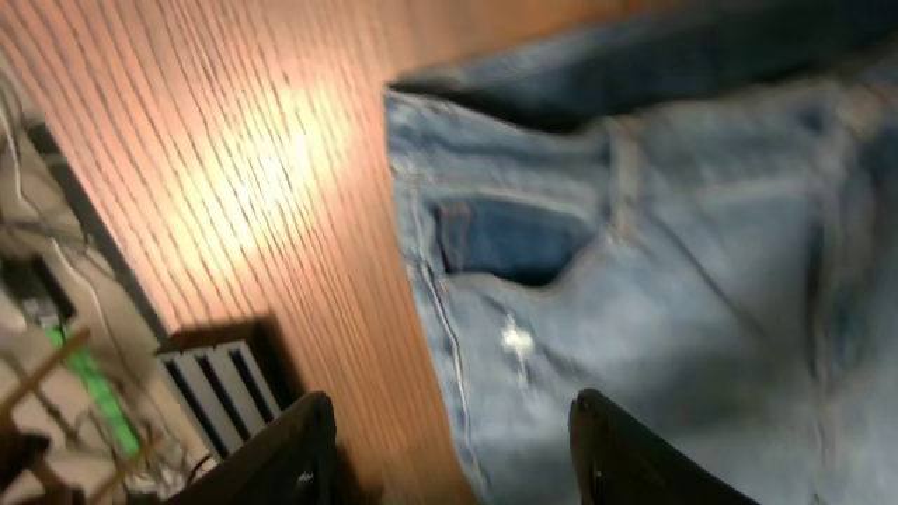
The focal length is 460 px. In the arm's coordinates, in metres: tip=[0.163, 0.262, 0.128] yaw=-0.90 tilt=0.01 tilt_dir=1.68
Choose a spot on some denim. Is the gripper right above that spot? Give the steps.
Denim: pixel (643, 167)
Going straight down, the gripper lands at: (455, 196)
Gap right in the picture ≈ 0.089 m
Gap up in the picture ≈ 0.016 m
Picture right, in the arm's axes = (cos(yaw), sin(yaw)) = (cos(-0.90), sin(-0.90)) = (0.622, -0.783)
Picture up, in the arm's axes = (-sin(yaw), cos(yaw)) = (0.783, 0.622)
Move = gap right × picture right + gap up × picture up = 0.089 × (0.622, -0.783) + 0.016 × (0.783, 0.622) = (0.068, -0.060) m
Target = tip + move = (0.163, 0.262) + (0.068, -0.060) = (0.231, 0.202) m
Distance to move = √(0.068² + (-0.060)²) = 0.091 m
Lined up (within 0.02 m)? 0.091 ≥ 0.02, so no
